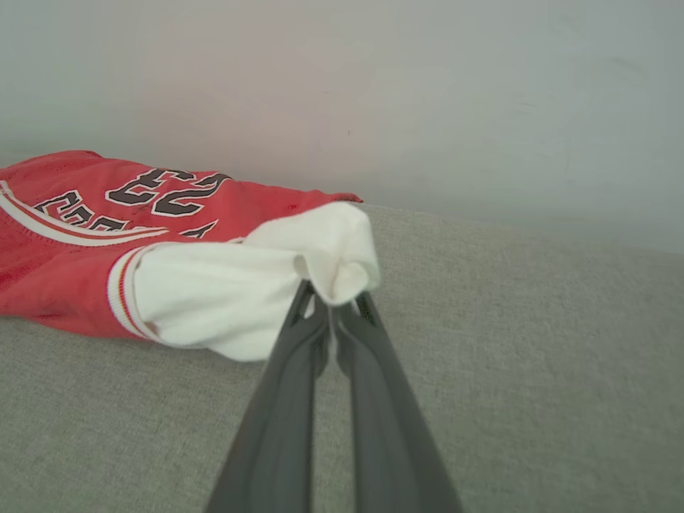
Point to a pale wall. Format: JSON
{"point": [444, 93]}

